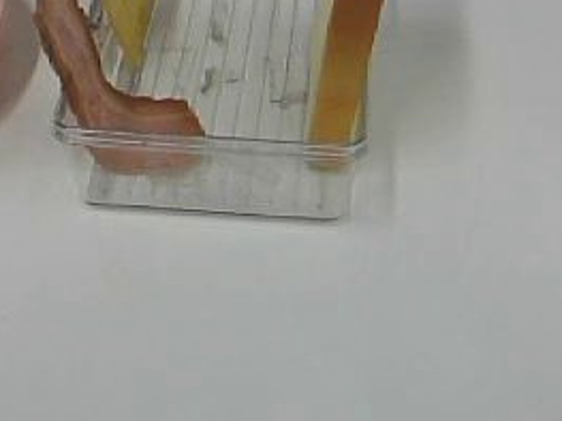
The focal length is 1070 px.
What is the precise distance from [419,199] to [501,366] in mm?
95

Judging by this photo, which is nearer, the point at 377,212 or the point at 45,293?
the point at 45,293

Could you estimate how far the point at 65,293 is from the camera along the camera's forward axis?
17.57 inches

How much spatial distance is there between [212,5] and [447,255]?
207 millimetres

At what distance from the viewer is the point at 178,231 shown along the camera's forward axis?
1.545ft

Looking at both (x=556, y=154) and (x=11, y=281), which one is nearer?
(x=11, y=281)

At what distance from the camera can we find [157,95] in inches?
21.03

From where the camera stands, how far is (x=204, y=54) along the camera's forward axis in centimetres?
55.6

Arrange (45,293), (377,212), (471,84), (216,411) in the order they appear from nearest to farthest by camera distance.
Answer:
(216,411) → (45,293) → (377,212) → (471,84)

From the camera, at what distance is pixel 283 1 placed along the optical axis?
0.588m

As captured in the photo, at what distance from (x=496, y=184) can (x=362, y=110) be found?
2.93 inches

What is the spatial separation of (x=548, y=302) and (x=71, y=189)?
0.216 meters

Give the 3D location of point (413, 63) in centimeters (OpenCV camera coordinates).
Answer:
(6.7, -7.5, 55.3)

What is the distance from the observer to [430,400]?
41.2 centimetres

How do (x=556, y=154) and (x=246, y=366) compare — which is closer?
(x=246, y=366)

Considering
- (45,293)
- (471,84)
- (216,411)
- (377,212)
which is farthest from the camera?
(471,84)

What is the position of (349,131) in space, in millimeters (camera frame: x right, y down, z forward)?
(30, -35, 478)

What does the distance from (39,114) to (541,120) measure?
24.3 cm

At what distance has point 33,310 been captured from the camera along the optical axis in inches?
17.31

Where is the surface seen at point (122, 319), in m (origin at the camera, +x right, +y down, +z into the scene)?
(-0.065, 0.045, 0.437)

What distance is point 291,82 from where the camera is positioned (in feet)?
1.777

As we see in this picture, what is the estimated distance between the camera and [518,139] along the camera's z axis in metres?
0.515

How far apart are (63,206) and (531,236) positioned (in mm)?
208
